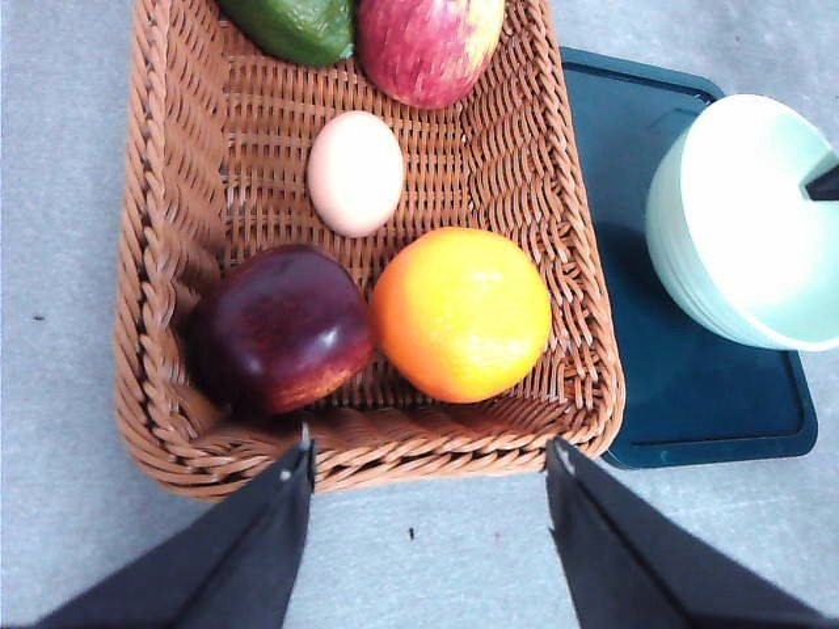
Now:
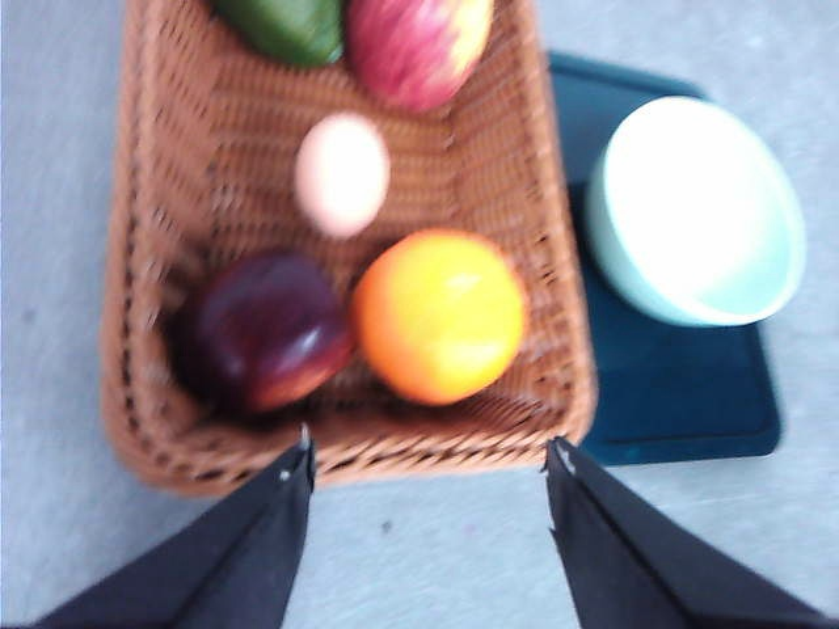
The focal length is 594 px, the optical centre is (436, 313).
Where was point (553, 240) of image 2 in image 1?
[576, 234]
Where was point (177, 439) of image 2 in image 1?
[196, 441]
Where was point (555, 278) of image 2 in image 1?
[579, 274]
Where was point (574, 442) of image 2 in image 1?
[607, 440]
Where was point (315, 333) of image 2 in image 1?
[335, 331]
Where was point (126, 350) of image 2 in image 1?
[141, 349]
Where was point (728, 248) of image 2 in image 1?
[753, 241]
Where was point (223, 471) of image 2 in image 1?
[243, 474]
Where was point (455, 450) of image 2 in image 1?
[484, 451]
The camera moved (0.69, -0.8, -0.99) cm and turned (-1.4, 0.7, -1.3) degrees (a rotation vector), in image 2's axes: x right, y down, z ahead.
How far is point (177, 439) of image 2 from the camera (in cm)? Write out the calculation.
Same point in image 1: (196, 441)
Lens distortion: small
Without the rotation = (196, 441) rotated by (1.4, -0.7, 1.3) degrees = (186, 421)
Disparity in y = 421 − 439 = -18 px
Pixels from centre = 421 − 313 = 108 px
Depth = (focal length × move down − pixels from centre × move ahead) ÷ disparity = (594 × (-0.8) − 108 × (-0.99)) ÷ (-18) = (-475.2 − (-106.92)) ÷ (-18) = -368.28 ÷ (-18) = 20.5 cm
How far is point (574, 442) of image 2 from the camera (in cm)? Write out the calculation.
Same point in image 1: (607, 440)
Lens distortion: small
Without the rotation = (607, 440) rotated by (1.4, -0.7, 1.3) degrees = (596, 428)
Disparity in x = 596 − 574 = 22 px
Pixels from centre = 596 − 436 = 160 px
Depth = (focal length × move right − pixels from centre × move ahead) ÷ disparity = (594 × 0.69 − 160 × (-0.99)) ÷ 22 = (409.86 − (-158.4)) ÷ 22 = 568.26 ÷ 22 = 25.8 cm
